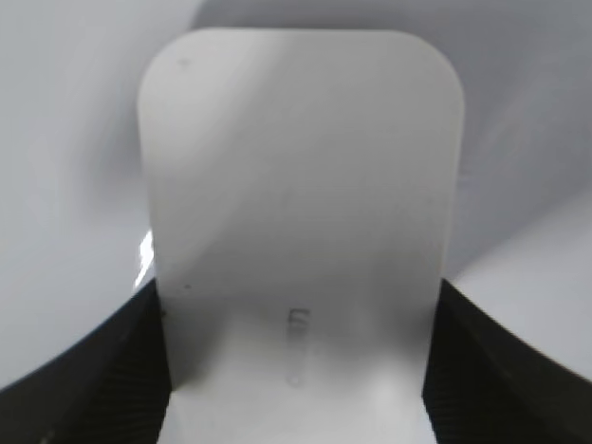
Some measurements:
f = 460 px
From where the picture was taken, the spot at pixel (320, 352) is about 0.11 m away.
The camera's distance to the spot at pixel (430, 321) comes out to 0.10 m.
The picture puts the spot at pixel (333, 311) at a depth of 0.11 m.
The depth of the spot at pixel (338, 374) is 0.11 m.
